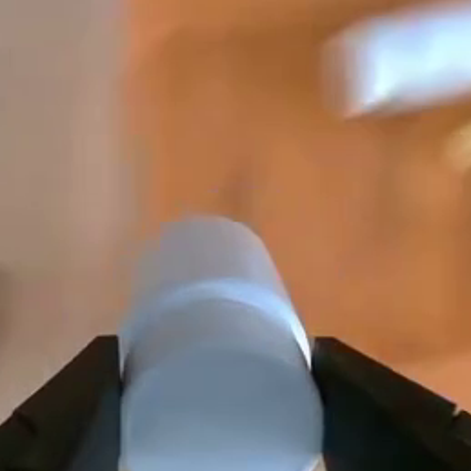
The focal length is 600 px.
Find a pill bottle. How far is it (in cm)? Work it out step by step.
Position in the image: (217, 379)
Opposite edges: (123, 370), (310, 365)
Size in the image = sqrt((310 - 123)^2 + (370 - 365)^2) = 187 px
Physical size ≈ 2.9 cm
Depth = focal length * physical size / size in the image = 600 * 2.9 / 187 = 9.3 cm
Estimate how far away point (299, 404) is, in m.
0.09
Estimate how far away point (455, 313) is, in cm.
27.1
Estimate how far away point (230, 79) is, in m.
0.26
